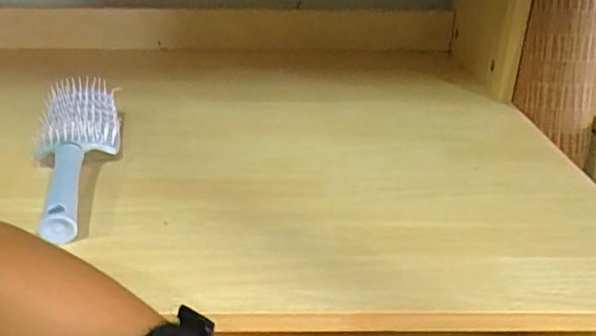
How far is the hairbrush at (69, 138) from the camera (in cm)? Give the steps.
Edges: (68, 78), (68, 243)
Physical size across the line of sight ~ 14.8 cm
Apparent size = 243 - 78 = 165 px
Focal length ~ 540 px
Distance from the camera = focal length * physical size / apparent size = 540 * 14.8 / 165 = 48.4 cm
